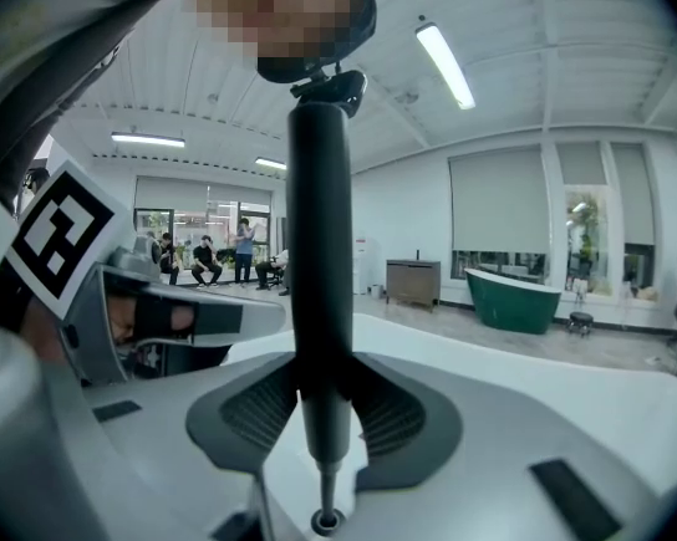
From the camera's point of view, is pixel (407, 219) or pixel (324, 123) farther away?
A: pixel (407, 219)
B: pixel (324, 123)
A
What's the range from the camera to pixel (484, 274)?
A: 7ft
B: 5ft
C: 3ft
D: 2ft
A
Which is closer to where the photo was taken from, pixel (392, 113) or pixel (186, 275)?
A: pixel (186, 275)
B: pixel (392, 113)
B
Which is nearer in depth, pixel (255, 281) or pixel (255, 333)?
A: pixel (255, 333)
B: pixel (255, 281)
A
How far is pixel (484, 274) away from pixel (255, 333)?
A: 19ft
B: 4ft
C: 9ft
C
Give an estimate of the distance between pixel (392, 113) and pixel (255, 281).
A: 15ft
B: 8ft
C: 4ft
A
